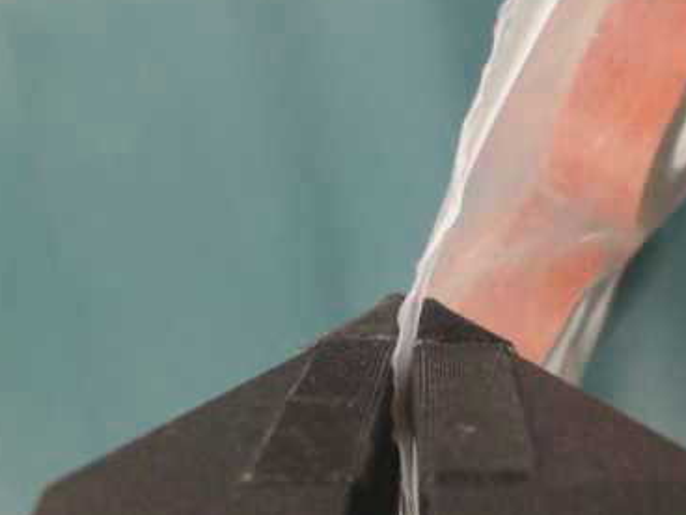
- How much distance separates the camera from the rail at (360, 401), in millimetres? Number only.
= Can't see any rail
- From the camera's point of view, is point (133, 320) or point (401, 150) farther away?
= point (133, 320)
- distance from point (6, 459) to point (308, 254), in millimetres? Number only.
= 134
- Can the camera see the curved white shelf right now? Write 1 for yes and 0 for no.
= 0
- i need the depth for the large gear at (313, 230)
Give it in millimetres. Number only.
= Large gear not visible
